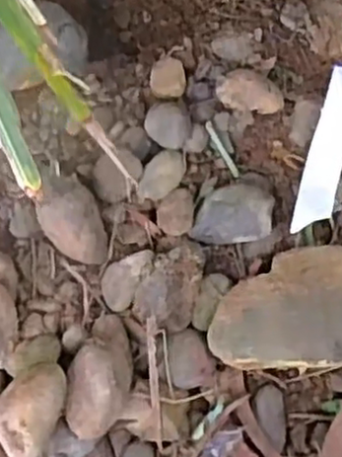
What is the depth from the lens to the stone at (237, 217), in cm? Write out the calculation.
Edges: (196, 214), (272, 214)
True size parallel to the image plane ≈ 5.0 cm
Size in pixels = 272 - 196 = 76 px
Focal length ≈ 700 px
Distance from the camera = focal length * true size / size in pixels = 700 * 5.0 / 76 = 46.1 cm
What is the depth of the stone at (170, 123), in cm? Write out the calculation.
Edges: (143, 125), (191, 125)
True size parallel to the image plane ≈ 3.2 cm
Size in pixels = 191 - 143 = 48 px
Distance from the camera = focal length * true size / size in pixels = 700 * 3.2 / 48 = 46.7 cm
